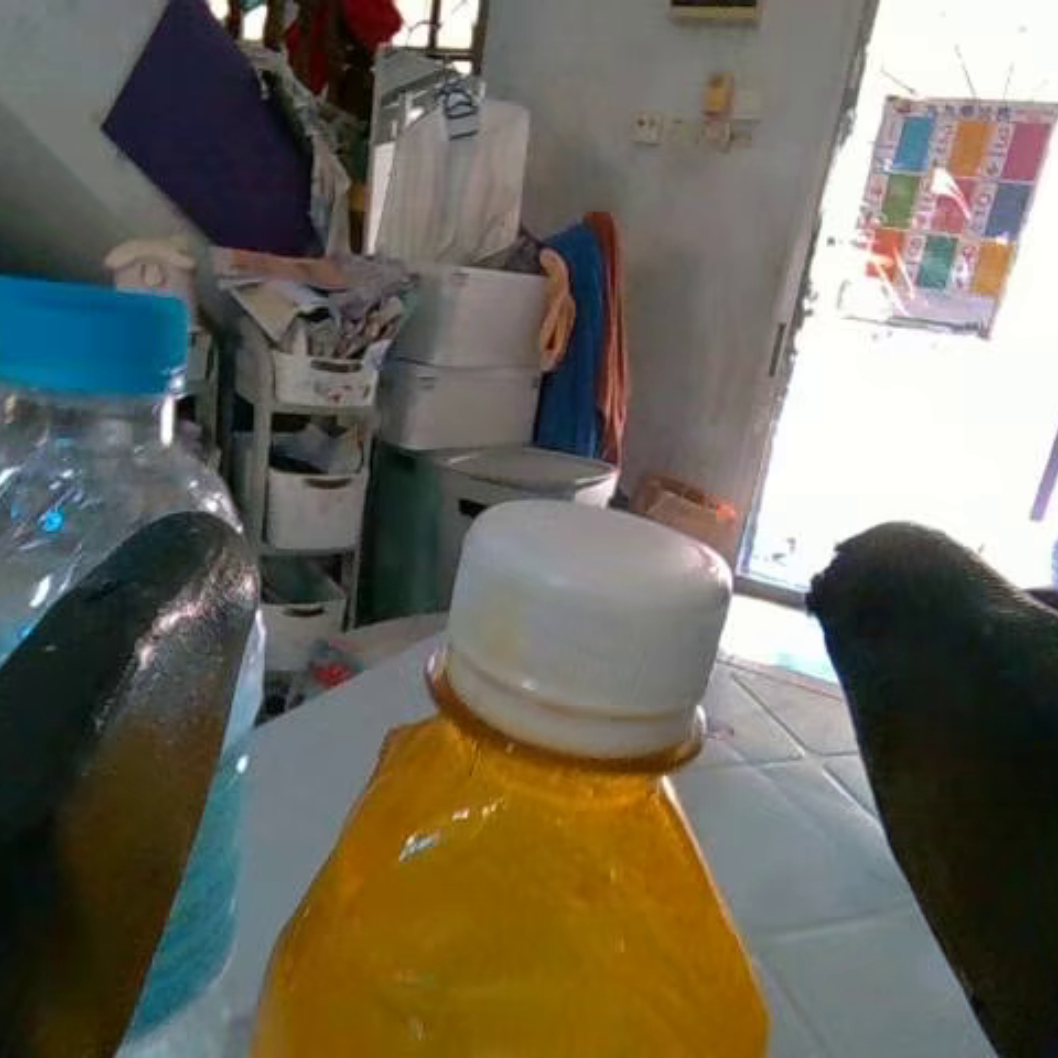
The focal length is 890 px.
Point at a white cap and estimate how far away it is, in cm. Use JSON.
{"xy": [589, 611], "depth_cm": 7.9}
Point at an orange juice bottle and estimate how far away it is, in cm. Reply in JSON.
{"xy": [516, 898], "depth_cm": 8.7}
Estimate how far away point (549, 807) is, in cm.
8.5
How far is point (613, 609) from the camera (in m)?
0.079
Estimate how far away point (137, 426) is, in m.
0.148
